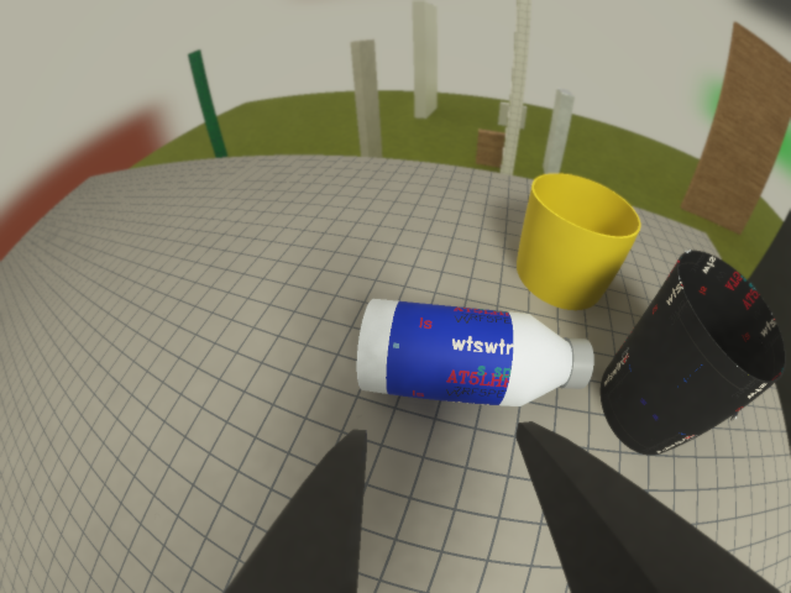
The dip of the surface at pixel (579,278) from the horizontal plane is 88°.
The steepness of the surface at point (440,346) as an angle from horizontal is 26°.
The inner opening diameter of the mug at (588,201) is 9cm.
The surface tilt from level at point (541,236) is 89°.
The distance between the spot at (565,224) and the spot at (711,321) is 13cm.
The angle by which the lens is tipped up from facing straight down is 43°.
